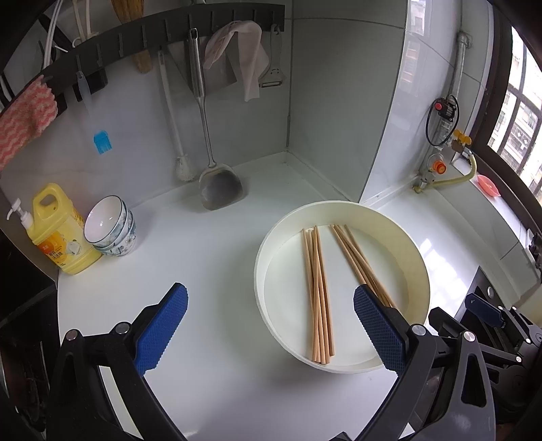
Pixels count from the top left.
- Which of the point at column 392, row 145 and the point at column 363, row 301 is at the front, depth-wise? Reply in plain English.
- The point at column 363, row 301 is nearer the lens.
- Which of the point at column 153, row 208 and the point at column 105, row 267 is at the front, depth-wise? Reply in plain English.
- The point at column 105, row 267 is nearer the lens.
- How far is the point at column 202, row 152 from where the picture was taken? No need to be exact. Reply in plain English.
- I'd say 43 centimetres.
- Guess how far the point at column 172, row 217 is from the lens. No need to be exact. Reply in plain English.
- Close to 45 centimetres.
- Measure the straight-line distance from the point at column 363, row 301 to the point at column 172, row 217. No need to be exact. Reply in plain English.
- Straight line: 45 centimetres.
